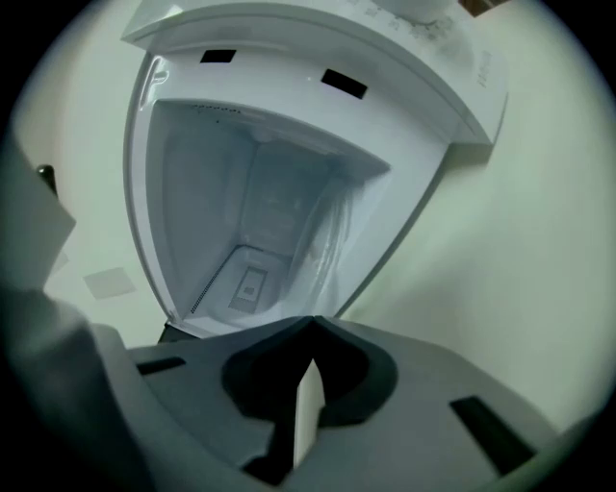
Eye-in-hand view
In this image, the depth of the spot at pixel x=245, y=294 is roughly 11.9 in.
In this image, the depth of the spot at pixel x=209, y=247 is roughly 9.5 in.
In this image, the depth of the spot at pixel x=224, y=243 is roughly 12.3 in.
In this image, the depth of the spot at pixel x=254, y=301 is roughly 11.6 in.
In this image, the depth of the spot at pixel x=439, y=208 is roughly 3.3 in.
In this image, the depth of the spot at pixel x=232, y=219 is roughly 12.9 in.
